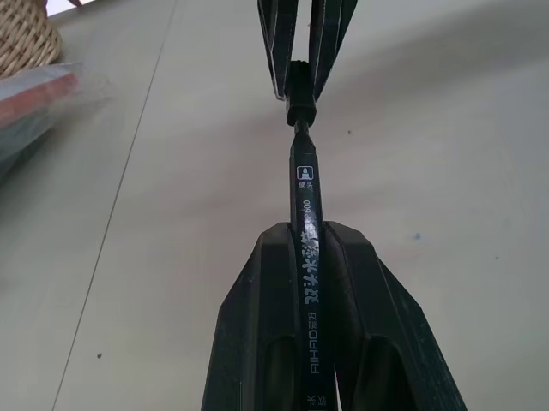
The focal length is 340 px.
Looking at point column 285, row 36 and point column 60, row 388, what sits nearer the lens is point column 285, row 36.
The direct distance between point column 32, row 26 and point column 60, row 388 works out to 40cm.
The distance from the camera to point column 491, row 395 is 12cm.
